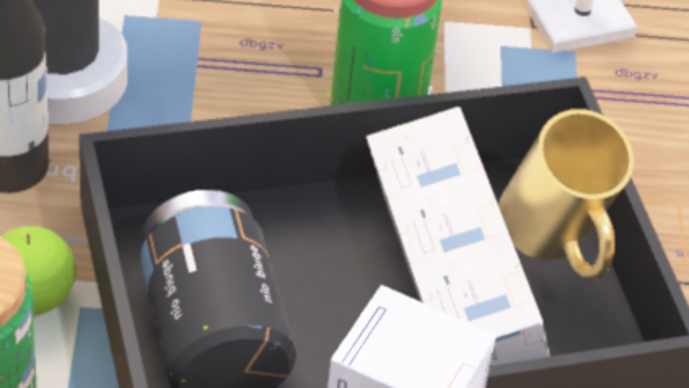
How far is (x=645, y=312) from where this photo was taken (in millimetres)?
1455

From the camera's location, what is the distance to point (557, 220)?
1.393 metres

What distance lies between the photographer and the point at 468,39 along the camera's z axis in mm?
1670

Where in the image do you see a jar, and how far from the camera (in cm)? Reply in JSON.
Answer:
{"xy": [215, 300], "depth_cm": 135.0}

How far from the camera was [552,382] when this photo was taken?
1364 mm

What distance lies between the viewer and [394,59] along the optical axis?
1.512 metres

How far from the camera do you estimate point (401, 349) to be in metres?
1.202

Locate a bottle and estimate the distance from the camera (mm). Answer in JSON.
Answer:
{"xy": [2, 64], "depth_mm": 1422}

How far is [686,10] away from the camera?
5.631 feet

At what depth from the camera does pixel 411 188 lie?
1447 millimetres
